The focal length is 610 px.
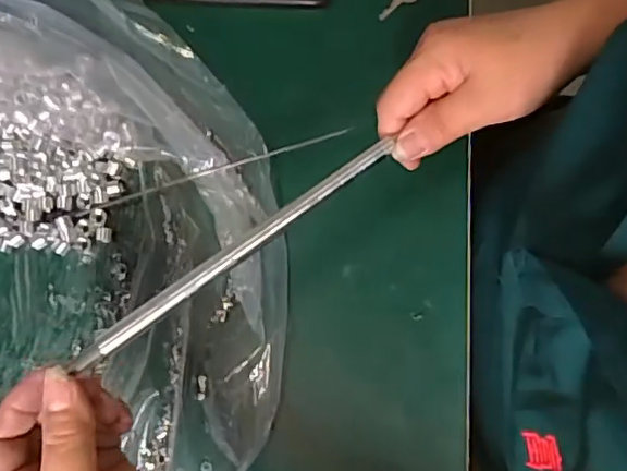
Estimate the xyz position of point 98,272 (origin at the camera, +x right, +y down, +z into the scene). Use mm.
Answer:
(-153, 26, 435)

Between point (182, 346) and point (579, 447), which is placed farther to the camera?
point (182, 346)

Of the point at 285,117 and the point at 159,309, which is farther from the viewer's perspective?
the point at 285,117

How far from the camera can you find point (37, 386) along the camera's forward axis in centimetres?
29.9

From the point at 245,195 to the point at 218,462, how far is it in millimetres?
180

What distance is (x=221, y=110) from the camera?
0.437 meters

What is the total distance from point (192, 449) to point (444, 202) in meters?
0.235

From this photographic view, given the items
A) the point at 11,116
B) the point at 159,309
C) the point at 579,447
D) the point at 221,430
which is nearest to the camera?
the point at 579,447

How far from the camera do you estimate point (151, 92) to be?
440 mm

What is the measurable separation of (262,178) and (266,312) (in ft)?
0.314

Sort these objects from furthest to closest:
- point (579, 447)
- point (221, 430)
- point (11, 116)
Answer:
point (11, 116)
point (221, 430)
point (579, 447)

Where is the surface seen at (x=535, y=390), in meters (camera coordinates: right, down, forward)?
(0.094, 0.066, 0.260)

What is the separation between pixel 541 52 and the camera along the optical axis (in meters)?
0.317

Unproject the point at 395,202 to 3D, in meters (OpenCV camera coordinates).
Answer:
(0.057, -0.023, 0.428)

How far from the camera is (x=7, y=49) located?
1.482ft

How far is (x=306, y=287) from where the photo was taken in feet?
1.388

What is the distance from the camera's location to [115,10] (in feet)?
1.392

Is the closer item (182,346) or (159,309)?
(159,309)

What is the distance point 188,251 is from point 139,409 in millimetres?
109

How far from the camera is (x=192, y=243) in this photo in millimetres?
417

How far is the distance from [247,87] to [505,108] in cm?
18.5

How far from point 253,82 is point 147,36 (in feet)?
0.263

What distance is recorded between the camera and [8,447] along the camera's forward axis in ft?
0.959
